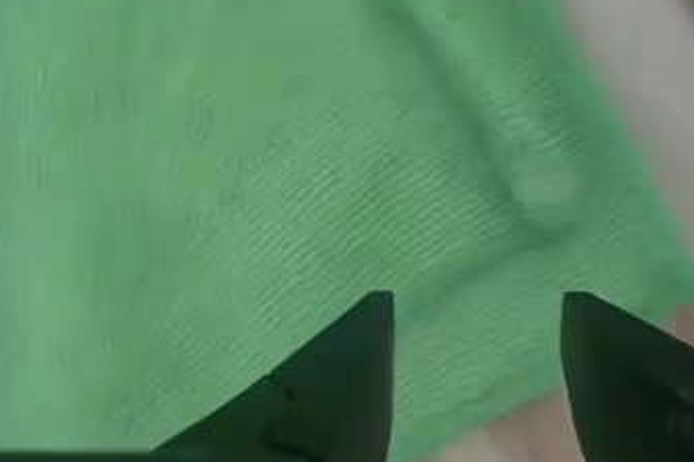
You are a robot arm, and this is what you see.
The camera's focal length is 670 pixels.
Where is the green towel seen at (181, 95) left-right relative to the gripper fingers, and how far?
About 6.5 centimetres left.
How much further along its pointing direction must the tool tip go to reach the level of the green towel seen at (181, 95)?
About 5.9 centimetres, forward only.
